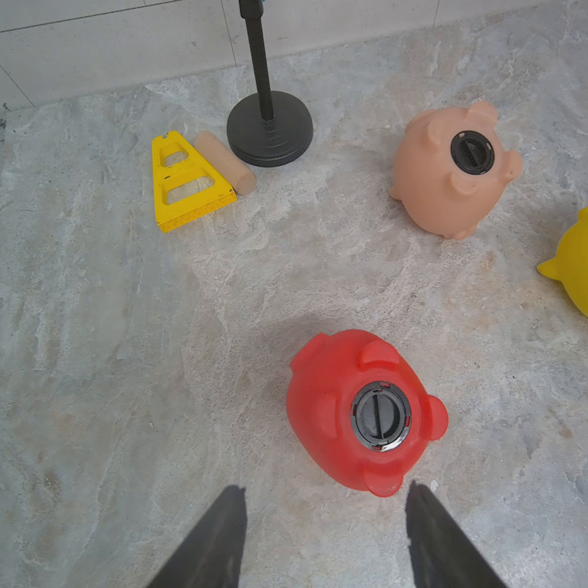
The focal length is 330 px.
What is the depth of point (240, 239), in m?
0.38
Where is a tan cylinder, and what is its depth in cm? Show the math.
Pixel: (224, 162)
Endpoints: (199, 133), (252, 191)
Size in the image = √((252 - 199)² + (191 - 133)²) = 79 px
Actual size ≈ 10.0 cm
Depth = focal length · actual size / size in the image = 330 · 10.0 / 79 = 41.8 cm
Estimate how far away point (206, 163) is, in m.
0.40
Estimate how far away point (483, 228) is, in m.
0.38
